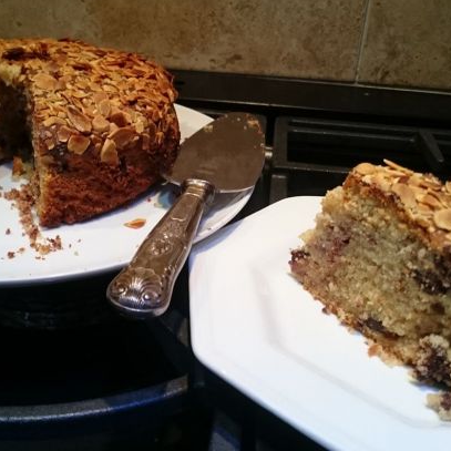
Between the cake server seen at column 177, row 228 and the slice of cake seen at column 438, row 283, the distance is 13.3 cm.
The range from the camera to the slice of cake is 37.2 cm.
